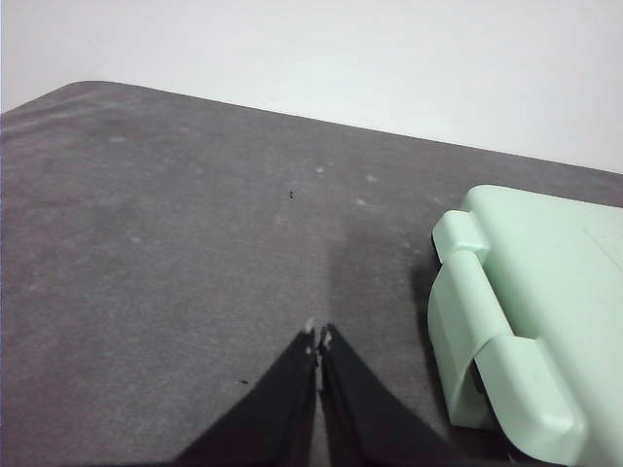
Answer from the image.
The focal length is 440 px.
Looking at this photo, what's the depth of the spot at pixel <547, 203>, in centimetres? 33.3 cm
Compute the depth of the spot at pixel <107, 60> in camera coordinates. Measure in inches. 26.4 in
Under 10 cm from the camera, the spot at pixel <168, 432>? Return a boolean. false
